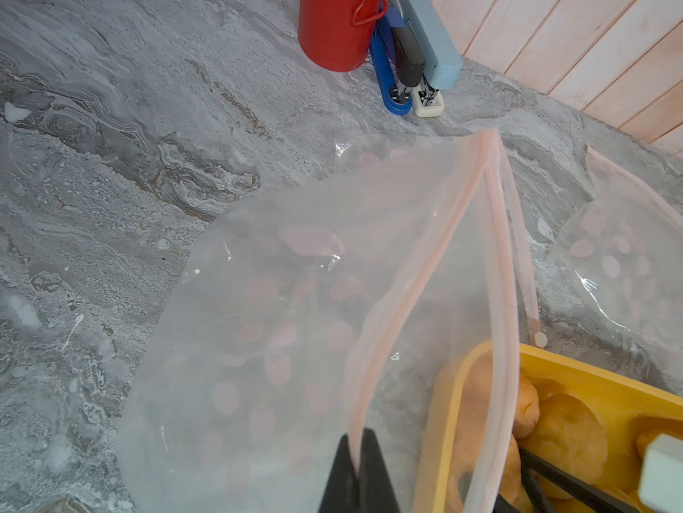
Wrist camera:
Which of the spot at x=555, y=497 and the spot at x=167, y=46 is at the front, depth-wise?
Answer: spot at x=555, y=497
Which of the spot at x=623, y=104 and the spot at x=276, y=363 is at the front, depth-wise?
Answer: spot at x=276, y=363
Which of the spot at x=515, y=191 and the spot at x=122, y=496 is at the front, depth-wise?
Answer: spot at x=122, y=496
